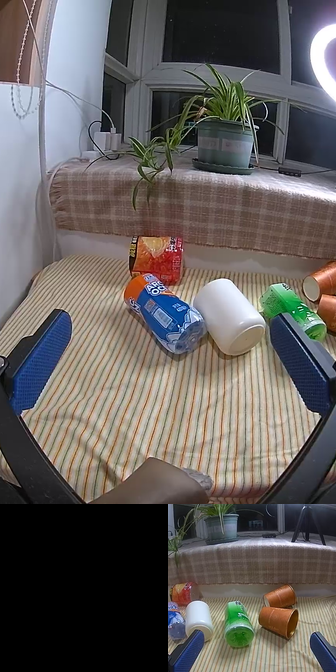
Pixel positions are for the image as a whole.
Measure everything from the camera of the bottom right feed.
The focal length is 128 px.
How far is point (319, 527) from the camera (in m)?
0.384
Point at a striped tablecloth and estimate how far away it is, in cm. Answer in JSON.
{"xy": [255, 667], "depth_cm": 22.9}
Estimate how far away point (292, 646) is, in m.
0.271
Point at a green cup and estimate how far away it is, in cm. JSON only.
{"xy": [237, 623], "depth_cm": 25.6}
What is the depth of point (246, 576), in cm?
42.3
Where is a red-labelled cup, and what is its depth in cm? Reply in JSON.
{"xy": [184, 592], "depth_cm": 39.3}
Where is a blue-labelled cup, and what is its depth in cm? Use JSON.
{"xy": [173, 619], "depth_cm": 27.2}
